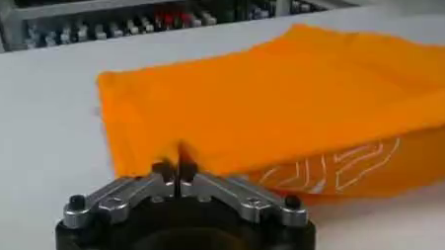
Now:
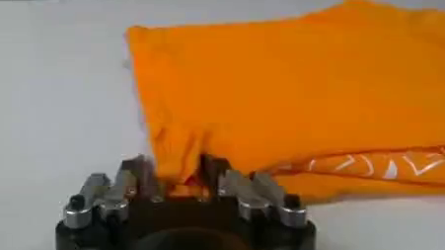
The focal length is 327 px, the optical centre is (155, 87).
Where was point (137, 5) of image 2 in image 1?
[108, 49]
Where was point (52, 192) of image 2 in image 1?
[36, 232]
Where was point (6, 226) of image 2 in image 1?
out of view
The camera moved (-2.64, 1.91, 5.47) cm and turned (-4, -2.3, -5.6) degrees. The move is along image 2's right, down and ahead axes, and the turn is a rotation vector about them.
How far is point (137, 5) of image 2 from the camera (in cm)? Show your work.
Match in image 1: (108, 49)
Lens distortion: small
Corrected for the turn = (108, 49) rotated by (4, 2.3, 5.6) degrees = (126, 22)
Shift in y = 22 - 5 = 17 px
Pixels from centre = 22 - 87 = -65 px
Depth = (focal length * move down - pixels from centre * move ahead) / shift = (327 * 1.91 - (-65) * 5.47) / 17 = (624.57 - (-355.55)) / 17 = 980.12 / 17 = 57.7 cm
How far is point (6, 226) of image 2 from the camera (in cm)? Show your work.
Match in image 1: out of view, so can't triangulate
Depth: about 19.9 cm
